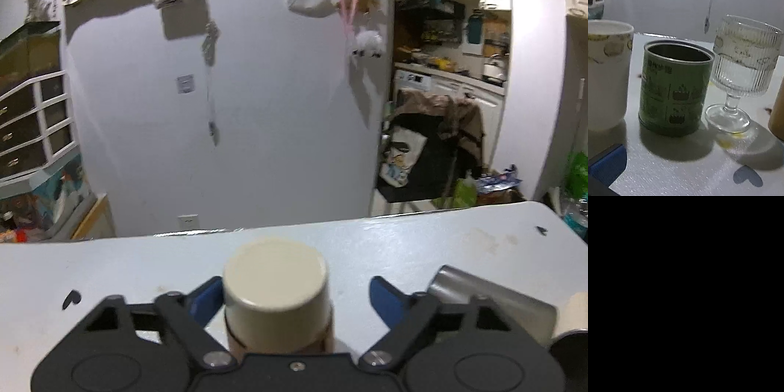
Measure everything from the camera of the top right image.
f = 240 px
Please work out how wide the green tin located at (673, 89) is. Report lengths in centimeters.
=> 6.8 cm.
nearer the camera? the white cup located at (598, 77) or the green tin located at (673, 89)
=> The white cup.
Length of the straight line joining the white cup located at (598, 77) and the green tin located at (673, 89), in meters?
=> 0.072 m.
